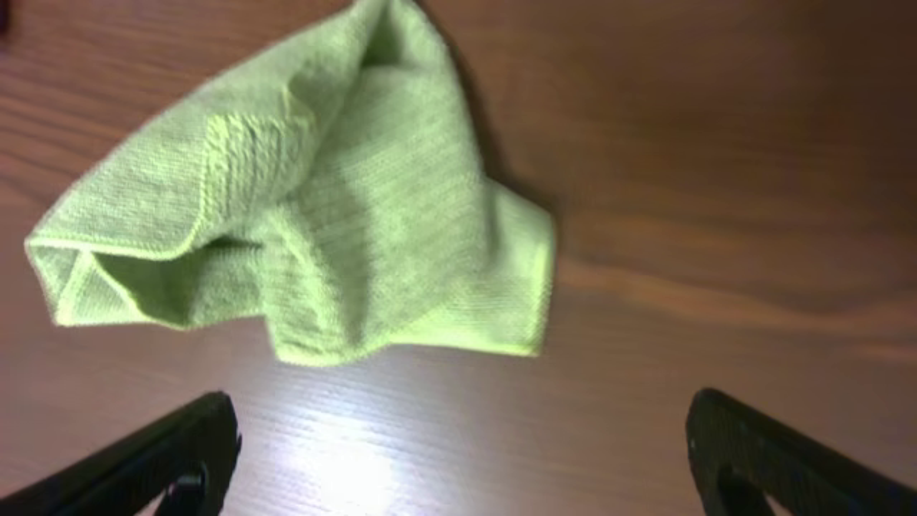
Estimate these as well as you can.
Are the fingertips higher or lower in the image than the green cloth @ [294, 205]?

Lower.

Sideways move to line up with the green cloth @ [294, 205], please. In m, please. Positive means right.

-0.067

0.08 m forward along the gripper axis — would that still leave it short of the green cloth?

Yes.

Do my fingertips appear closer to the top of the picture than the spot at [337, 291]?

No.

